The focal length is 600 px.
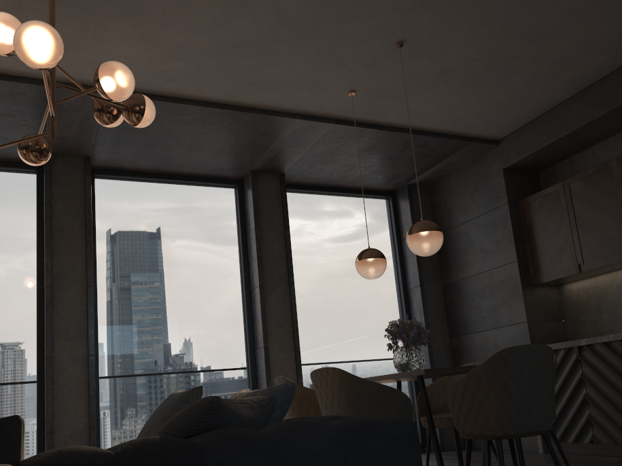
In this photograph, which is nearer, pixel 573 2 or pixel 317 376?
pixel 317 376

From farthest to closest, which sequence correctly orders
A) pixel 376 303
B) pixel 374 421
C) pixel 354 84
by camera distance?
1. pixel 376 303
2. pixel 354 84
3. pixel 374 421

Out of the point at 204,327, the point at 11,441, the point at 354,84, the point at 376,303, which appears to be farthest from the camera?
the point at 376,303

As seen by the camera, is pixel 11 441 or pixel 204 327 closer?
pixel 11 441

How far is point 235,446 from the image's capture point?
1.55 meters

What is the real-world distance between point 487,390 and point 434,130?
3328mm

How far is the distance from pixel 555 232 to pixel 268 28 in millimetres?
3269

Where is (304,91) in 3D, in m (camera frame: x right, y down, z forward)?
(-0.05, -1.12, 4.86)

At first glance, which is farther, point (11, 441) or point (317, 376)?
point (317, 376)

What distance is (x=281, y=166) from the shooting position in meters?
6.17

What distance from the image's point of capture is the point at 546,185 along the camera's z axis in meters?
6.18

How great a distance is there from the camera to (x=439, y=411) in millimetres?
4561

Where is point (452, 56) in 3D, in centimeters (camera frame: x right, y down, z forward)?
(105, -130, 456)

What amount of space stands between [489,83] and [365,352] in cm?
306

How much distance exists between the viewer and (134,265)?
571 centimetres

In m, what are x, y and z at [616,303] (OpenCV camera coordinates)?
(2.75, 0.63, 5.35)

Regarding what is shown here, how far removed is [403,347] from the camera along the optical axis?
400 cm

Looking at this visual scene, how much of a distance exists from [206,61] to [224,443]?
3.33 meters

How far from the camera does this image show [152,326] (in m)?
5.61

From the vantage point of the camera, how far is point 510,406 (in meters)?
2.92

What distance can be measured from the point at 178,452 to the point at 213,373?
4350 mm

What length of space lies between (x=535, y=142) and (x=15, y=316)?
4934mm

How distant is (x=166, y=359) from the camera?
5576mm
